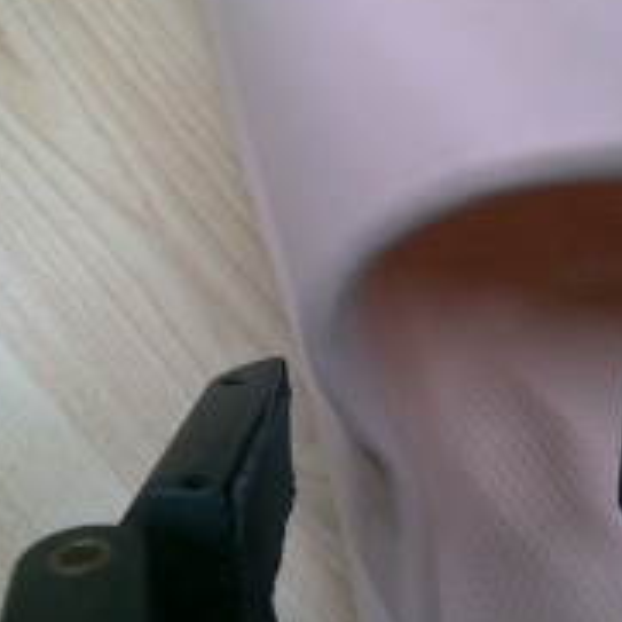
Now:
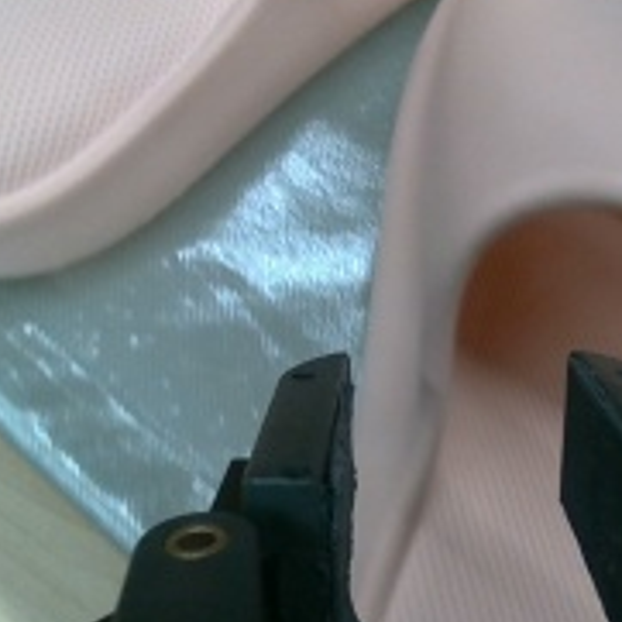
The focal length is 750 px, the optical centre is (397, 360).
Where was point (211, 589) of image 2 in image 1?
on the gripper
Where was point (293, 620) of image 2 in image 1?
on the gripper
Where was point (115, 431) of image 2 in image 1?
out of view
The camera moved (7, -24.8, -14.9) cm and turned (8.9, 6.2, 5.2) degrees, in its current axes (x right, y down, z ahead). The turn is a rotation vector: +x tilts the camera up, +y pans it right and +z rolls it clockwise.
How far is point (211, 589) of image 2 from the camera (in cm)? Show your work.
In image 1: it moves with the camera, so can't triangulate
Depth by eye ≈ 6.2 cm
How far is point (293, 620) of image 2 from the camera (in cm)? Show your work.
In image 1: it moves with the camera, so can't triangulate
Depth by eye ≈ 7.5 cm
